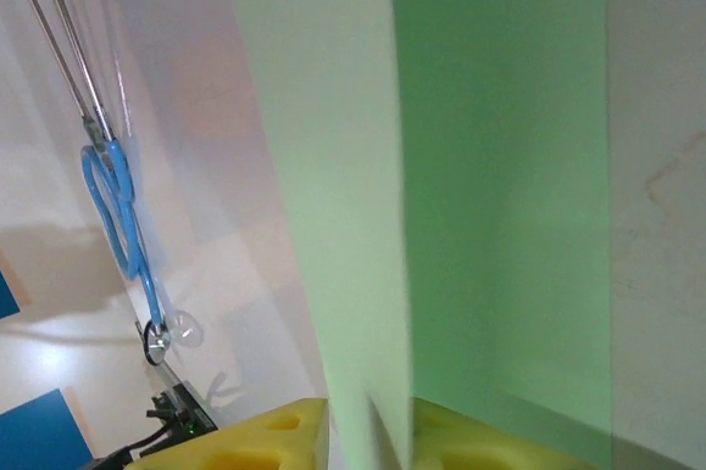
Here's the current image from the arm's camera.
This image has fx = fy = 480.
From the fingertips, the distance to the stethoscope comes to 37.3 cm.
